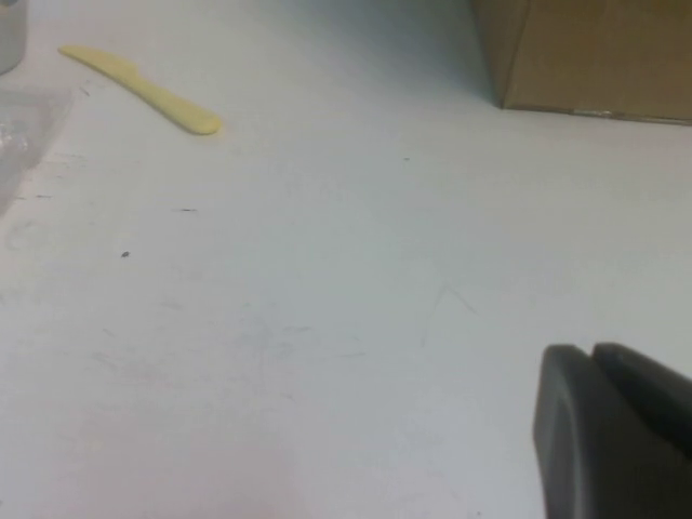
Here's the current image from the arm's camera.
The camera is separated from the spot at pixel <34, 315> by 297 millimetres.
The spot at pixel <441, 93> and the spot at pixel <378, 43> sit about 98 millimetres from each other.
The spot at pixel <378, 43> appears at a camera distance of 556 millimetres.
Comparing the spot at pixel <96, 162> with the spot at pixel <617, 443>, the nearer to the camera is the spot at pixel <617, 443>.
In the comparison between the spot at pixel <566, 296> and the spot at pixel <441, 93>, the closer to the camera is the spot at pixel <566, 296>.
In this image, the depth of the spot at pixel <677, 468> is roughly 73 millimetres.
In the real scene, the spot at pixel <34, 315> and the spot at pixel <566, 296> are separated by 252 millimetres, point to point.
